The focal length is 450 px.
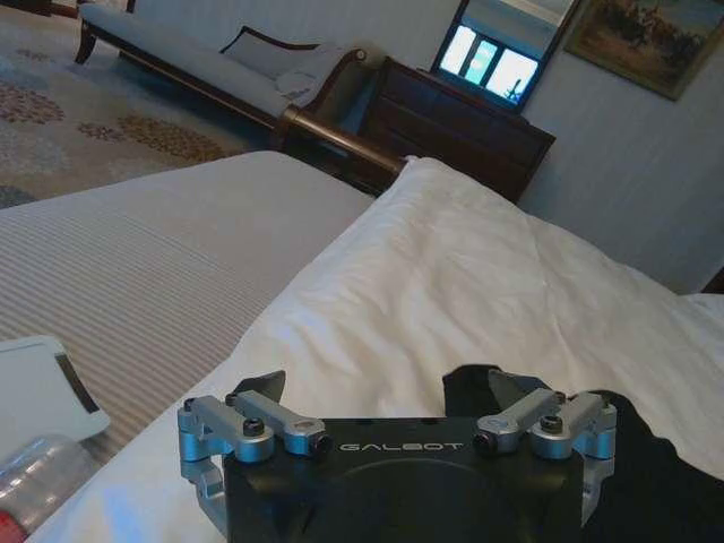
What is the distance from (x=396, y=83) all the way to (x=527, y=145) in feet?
2.956

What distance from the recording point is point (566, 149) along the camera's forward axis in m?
3.140

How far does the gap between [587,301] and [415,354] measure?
52.3 cm

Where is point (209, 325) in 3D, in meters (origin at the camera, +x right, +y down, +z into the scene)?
(-0.209, 0.065, 0.602)

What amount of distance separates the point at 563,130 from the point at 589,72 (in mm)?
384

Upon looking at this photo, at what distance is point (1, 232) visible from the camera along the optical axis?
58.8cm

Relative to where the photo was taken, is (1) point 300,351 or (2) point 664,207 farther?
(2) point 664,207

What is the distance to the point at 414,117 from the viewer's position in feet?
9.279

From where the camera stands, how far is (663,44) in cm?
280.0

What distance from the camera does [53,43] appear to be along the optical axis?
10.160 feet

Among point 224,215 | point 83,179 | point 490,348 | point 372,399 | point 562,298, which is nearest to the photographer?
point 372,399

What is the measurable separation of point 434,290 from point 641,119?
3.179 m

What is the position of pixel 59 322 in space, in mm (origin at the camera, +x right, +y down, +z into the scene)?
(-341, 51, 494)

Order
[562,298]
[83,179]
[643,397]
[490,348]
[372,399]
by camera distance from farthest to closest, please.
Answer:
1. [83,179]
2. [562,298]
3. [643,397]
4. [490,348]
5. [372,399]

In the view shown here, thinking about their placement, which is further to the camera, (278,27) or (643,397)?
(278,27)

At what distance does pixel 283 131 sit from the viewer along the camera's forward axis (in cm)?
152.9

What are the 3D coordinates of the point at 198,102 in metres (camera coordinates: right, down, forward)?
(-1.274, -1.342, 3.407)

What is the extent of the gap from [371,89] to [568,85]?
133.2 centimetres

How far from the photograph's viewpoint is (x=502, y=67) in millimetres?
3028

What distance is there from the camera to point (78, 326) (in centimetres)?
50.3

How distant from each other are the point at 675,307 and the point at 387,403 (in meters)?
1.127

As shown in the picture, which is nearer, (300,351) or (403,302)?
(300,351)

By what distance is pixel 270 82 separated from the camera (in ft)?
9.854
